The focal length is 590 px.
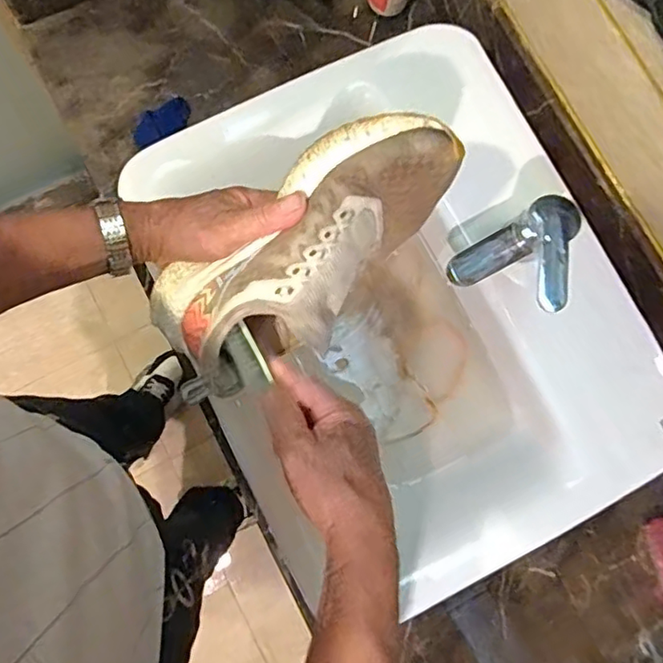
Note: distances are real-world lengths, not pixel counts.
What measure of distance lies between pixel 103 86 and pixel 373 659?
0.744m

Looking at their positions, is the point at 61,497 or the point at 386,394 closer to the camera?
the point at 61,497

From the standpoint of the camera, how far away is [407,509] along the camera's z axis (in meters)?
0.667

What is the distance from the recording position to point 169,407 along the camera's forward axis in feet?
4.447

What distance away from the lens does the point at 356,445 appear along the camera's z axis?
0.422 metres

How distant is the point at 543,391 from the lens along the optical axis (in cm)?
69.2

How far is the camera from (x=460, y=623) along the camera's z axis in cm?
71.3

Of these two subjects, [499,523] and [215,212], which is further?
[499,523]

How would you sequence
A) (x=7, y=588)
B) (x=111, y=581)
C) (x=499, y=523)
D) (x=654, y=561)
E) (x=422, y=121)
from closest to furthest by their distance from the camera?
(x=7, y=588), (x=111, y=581), (x=422, y=121), (x=499, y=523), (x=654, y=561)

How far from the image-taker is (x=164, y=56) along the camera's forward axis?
787mm

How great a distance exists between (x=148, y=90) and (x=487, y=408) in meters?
0.594

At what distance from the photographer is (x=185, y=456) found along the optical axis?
139.2cm

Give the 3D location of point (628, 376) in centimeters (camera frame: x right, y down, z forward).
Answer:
(32.0, 4.7, 66.8)

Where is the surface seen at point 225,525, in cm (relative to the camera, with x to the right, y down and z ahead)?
(-22.5, 40.8, 126.2)

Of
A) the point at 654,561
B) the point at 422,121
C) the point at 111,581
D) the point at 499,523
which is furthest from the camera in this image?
the point at 654,561

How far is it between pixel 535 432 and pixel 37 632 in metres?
0.546

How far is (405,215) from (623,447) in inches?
14.28

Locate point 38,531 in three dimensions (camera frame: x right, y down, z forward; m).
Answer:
(-0.154, 0.104, 0.306)

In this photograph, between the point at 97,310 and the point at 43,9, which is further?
the point at 97,310

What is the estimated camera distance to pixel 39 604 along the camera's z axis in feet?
0.899

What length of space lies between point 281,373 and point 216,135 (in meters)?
0.332

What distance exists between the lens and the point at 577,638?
28.31 inches

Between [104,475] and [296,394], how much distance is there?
147mm
